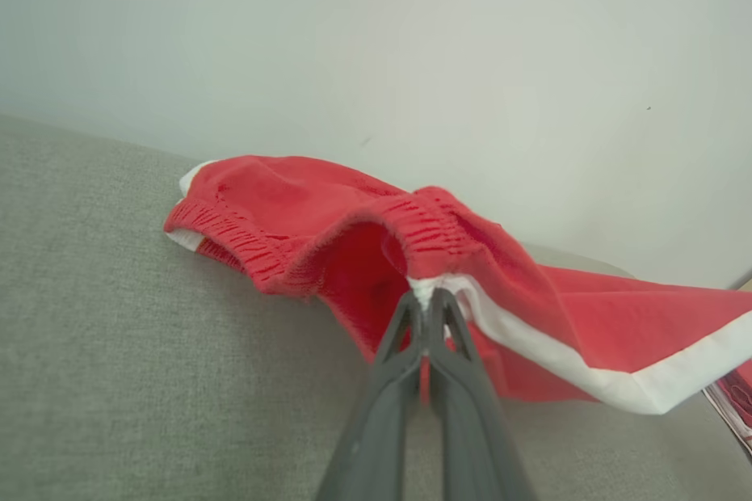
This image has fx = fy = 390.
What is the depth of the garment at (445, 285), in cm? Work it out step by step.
True span ≈ 32.0 cm
Edge pixels: (169, 215), (745, 361)
Apparent span = sqrt((745 - 169)^2 + (361 - 215)^2) = 594 px
Depth = focal length * true span / apparent span = 390 * 32.0 / 594 = 21.0 cm
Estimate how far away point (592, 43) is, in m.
0.490
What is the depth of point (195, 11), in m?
0.336
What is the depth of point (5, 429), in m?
0.114
